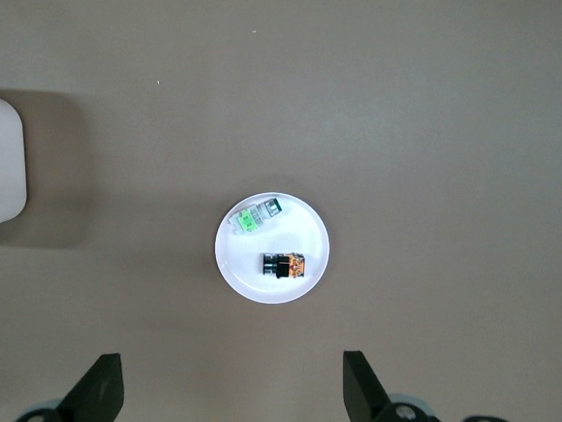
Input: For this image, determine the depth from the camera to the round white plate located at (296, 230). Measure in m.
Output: The round white plate located at (296, 230) sits about 0.614 m away.
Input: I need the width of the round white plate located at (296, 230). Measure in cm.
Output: It's about 18.4 cm across.
